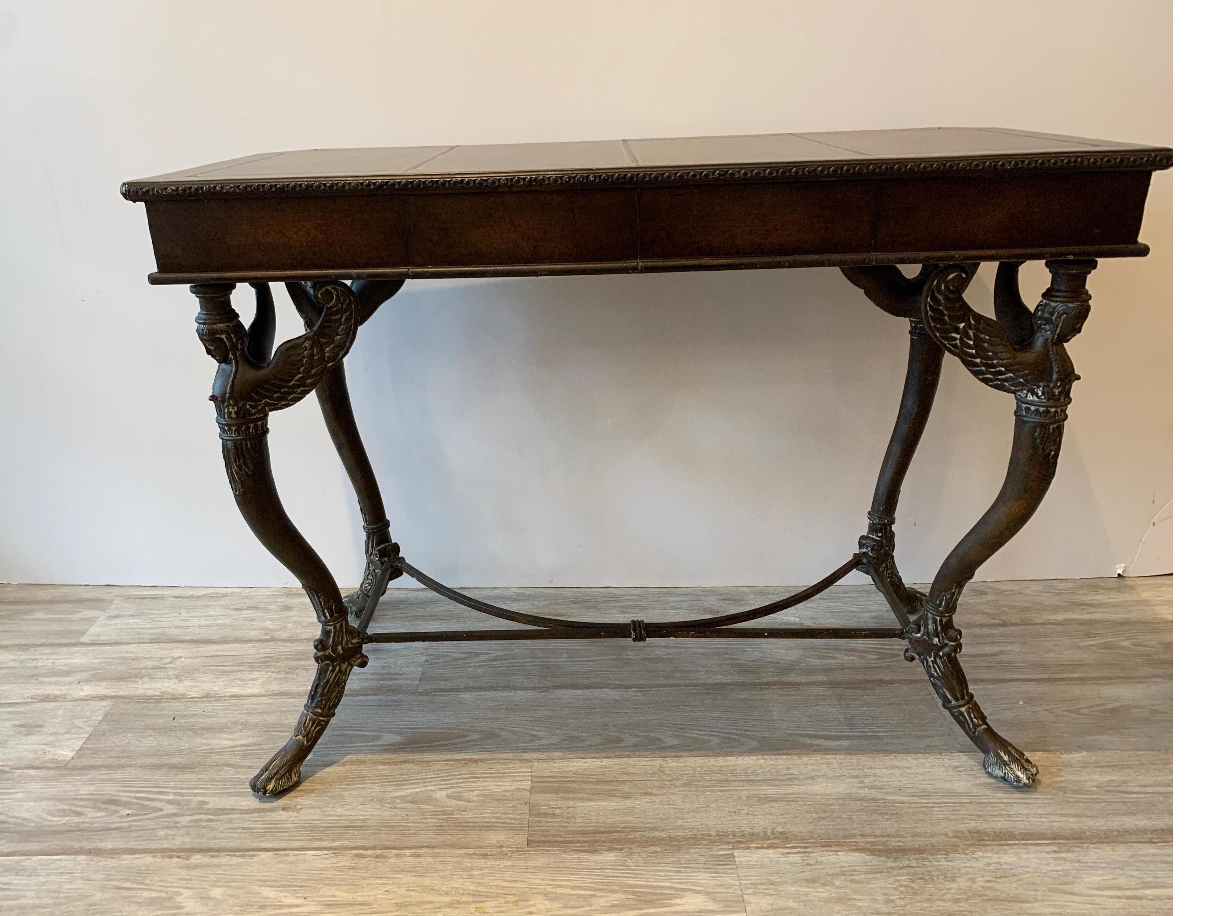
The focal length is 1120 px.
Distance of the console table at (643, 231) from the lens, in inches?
I'd say 50.2 in.
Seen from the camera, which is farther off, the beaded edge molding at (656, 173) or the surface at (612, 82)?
That would be the surface at (612, 82).
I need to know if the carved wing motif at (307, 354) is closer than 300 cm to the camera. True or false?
true
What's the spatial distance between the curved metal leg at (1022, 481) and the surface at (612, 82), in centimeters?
Looks like 86.6 cm.
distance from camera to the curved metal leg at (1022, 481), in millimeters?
Close to 1414 mm.
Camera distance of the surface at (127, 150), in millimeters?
1800 mm.
